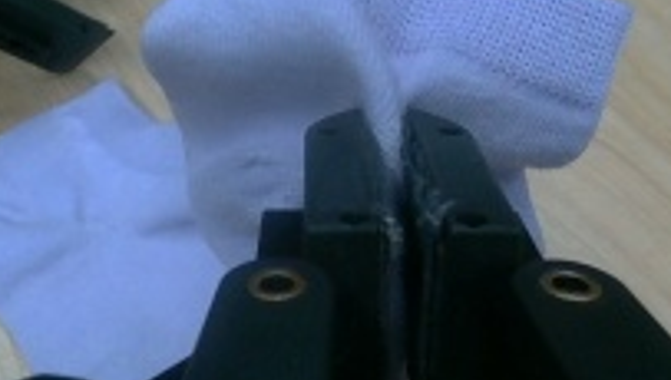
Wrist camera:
Prompt: Find the real distance, not the image one, between the spot at pixel (639, 252) and the flat sock at (57, 226).
Response: 0.177 m

Prompt: Report the depth value at the flat sock at (57, 226).
Response: 0.212 m

Prompt: Of the two, the spot at pixel (74, 272) and the spot at pixel (256, 84), which is closest to the camera?
Response: the spot at pixel (256, 84)

Prompt: Would you say the spot at pixel (279, 338) sits under 0.1 m away from the camera?
Response: yes

